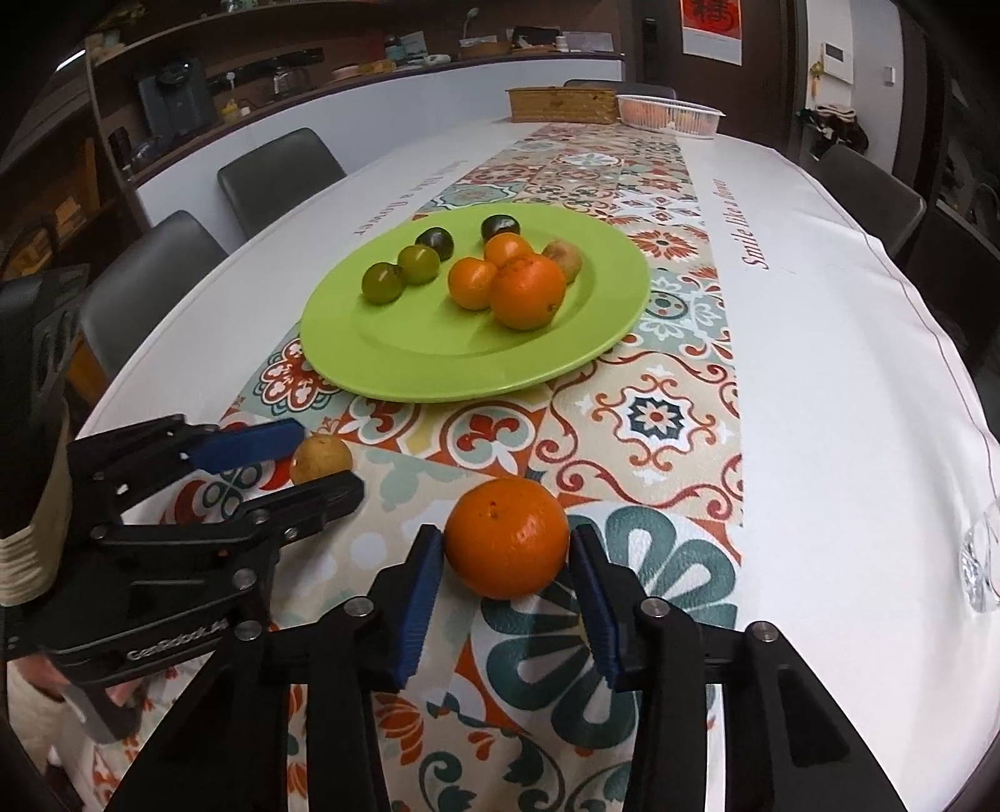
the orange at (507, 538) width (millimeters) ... 38
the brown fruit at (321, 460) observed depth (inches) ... 5.6
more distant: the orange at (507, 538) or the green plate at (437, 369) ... green plate
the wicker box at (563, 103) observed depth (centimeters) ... 66.3
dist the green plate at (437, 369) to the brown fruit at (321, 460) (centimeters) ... 6.8
